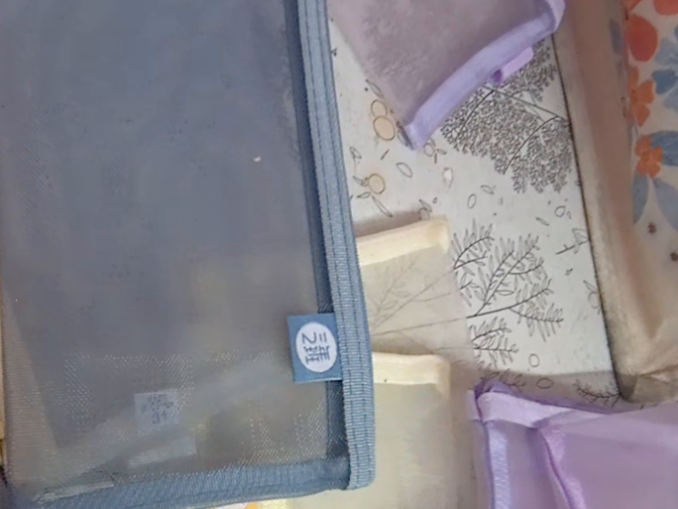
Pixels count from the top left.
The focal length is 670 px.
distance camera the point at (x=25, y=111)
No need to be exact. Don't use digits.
twenty centimetres
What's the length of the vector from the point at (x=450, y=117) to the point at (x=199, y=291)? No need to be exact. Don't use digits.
fifteen centimetres
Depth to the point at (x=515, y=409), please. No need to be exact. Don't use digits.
twenty-seven centimetres
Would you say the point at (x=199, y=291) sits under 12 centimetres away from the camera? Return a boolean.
false
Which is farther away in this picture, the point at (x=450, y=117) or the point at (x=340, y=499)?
the point at (x=450, y=117)
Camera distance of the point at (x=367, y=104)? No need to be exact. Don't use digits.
twenty-nine centimetres
